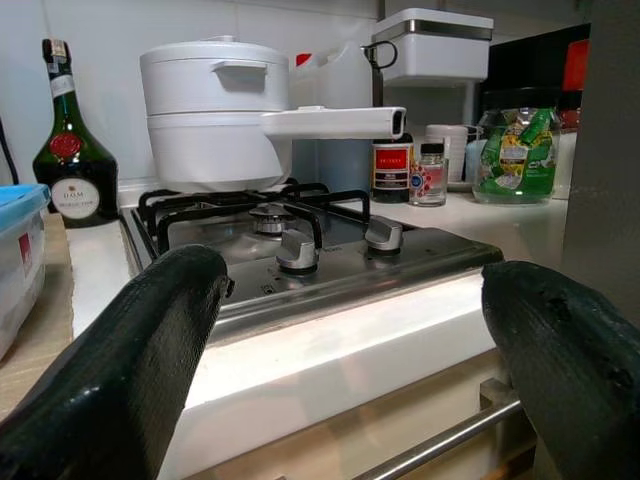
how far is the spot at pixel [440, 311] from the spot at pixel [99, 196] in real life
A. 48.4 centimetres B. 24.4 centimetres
A
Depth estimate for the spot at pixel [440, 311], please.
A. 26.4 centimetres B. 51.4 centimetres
A
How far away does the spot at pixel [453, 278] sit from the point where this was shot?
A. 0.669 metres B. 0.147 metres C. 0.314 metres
C
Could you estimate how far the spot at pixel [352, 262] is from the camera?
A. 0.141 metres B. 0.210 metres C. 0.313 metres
C
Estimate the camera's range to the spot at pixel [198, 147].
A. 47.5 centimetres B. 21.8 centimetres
A
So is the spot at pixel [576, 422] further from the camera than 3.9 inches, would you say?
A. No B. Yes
A
